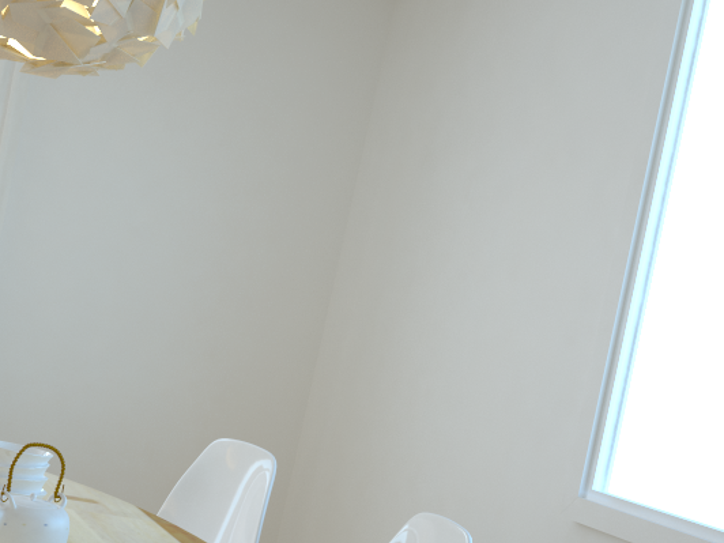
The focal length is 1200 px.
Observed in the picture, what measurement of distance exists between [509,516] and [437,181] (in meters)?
1.36

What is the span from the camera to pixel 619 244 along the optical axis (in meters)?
3.29

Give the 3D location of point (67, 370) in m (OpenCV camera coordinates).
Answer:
(-1.13, 0.38, 4.54)

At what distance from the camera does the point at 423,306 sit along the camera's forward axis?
4.28m

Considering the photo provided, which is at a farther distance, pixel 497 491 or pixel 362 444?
pixel 362 444

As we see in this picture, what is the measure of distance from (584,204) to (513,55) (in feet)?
2.60

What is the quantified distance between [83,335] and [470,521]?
172cm

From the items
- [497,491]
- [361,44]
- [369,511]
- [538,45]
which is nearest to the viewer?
[497,491]

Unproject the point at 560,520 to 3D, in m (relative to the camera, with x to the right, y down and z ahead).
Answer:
(0.54, 0.68, 3.32)

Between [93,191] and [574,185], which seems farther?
[93,191]

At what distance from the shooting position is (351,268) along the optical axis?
4887mm

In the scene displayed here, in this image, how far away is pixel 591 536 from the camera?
3190mm

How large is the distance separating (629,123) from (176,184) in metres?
1.94

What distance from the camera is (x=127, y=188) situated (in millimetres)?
4624

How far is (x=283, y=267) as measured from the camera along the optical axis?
4.91m

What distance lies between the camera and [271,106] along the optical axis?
192 inches

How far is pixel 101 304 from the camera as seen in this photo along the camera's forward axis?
4.59 meters

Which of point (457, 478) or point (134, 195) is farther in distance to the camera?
point (134, 195)

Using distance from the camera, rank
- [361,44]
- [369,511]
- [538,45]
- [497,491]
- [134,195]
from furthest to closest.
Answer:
[361,44], [134,195], [369,511], [538,45], [497,491]

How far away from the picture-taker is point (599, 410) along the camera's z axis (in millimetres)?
3222

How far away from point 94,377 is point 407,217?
135 cm

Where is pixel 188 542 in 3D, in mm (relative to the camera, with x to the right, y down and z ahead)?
(-376, 587, 2588)

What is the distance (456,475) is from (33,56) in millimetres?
2164
